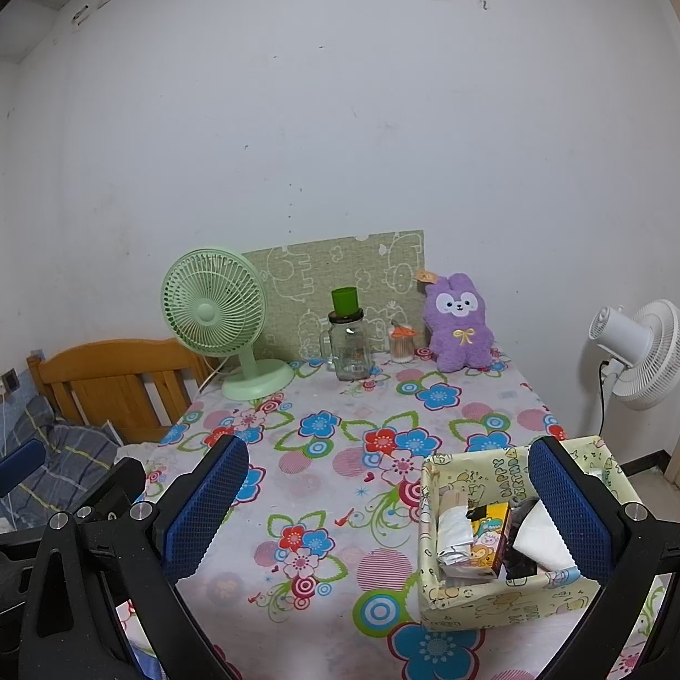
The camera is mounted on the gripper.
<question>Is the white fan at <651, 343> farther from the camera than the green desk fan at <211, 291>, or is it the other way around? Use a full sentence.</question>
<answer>Between the white fan at <651, 343> and the green desk fan at <211, 291>, the greater distance from the camera belongs to the white fan.</answer>
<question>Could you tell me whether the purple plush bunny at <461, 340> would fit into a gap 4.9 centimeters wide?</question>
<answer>no</answer>
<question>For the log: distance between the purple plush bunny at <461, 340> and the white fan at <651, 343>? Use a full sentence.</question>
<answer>Taking depth into account, the purple plush bunny at <461, 340> and the white fan at <651, 343> are 49.1 centimeters apart.</answer>
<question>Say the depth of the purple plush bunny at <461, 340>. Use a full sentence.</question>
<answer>The purple plush bunny at <461, 340> lies at roughly 68.7 centimeters from the camera.</answer>
